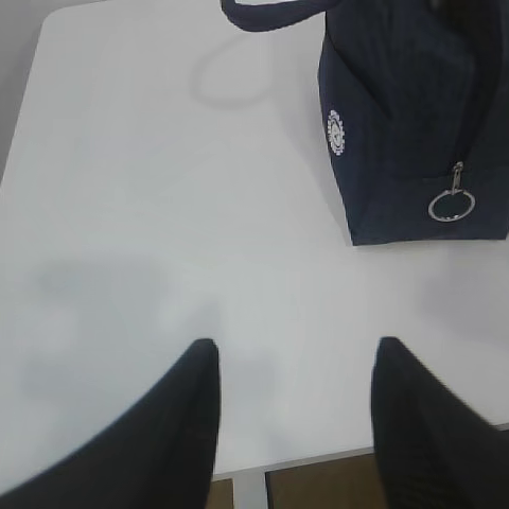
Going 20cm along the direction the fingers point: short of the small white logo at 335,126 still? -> Yes
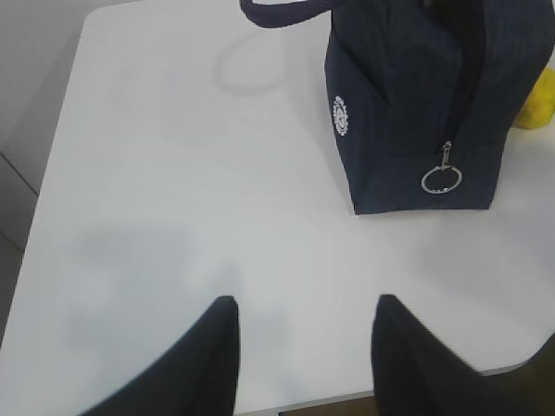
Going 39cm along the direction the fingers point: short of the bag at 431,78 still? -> No
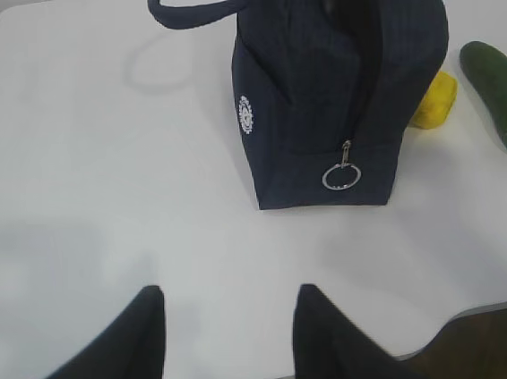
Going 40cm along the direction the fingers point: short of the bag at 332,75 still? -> No
